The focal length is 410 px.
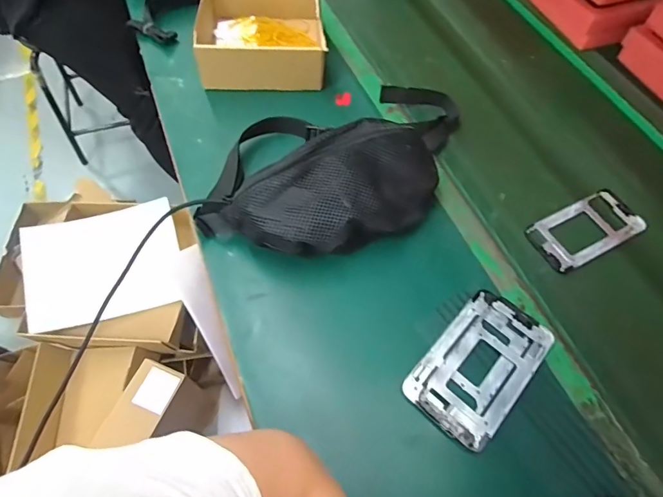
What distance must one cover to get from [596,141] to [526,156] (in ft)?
0.38

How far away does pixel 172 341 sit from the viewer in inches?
37.34

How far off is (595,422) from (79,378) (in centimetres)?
102.4

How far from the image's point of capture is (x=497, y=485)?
0.37 m

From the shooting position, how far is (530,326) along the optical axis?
45.0cm

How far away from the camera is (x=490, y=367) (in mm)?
430

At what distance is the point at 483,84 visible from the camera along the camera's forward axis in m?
0.68

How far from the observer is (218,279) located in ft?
1.54

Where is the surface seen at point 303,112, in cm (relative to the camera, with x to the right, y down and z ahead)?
(-4.4, -21.1, 63.2)

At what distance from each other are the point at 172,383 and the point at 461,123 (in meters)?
0.70

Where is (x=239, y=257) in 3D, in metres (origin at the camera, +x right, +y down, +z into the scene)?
(-0.109, 0.011, 0.481)

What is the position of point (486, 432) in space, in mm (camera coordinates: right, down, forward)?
(150, 178, 392)

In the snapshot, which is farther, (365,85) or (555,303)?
(365,85)

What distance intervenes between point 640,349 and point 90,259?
1.12m

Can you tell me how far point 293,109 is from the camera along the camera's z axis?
63.5cm

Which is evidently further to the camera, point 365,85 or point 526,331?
point 365,85

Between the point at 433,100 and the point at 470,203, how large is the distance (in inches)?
7.76

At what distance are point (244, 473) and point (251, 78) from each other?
1.783 feet

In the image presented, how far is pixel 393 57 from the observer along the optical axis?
2.290 feet

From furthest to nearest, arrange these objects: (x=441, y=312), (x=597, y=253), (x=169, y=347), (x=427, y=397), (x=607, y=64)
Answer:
(x=169, y=347), (x=607, y=64), (x=597, y=253), (x=441, y=312), (x=427, y=397)

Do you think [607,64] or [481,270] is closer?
[481,270]

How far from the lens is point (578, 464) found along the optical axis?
1.276ft

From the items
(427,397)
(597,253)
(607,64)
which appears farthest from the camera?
(607,64)
